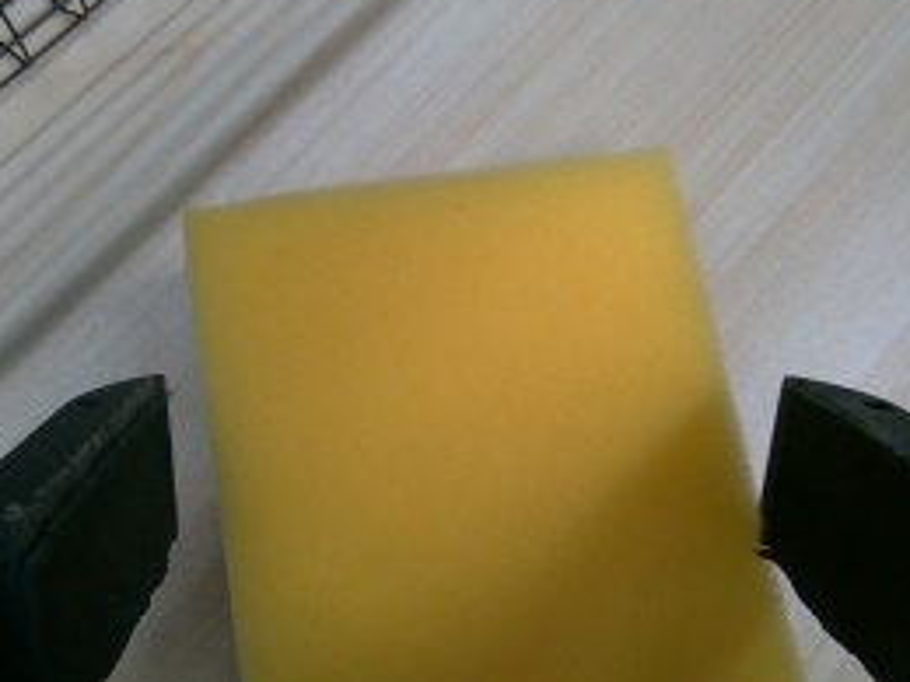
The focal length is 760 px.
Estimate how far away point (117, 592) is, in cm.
7.7
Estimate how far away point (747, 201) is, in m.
0.141
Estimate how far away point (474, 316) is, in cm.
10.0
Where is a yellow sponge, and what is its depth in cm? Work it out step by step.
Location: (491, 470)
Endpoints: (226, 530), (740, 465)
Apparent span = sqrt((740 - 226)^2 + (530 - 465)^2) = 518 px
Actual span: about 5.9 cm
Distance from the camera = focal length * actual span / apparent span = 760 * 5.9 / 518 = 8.7 cm
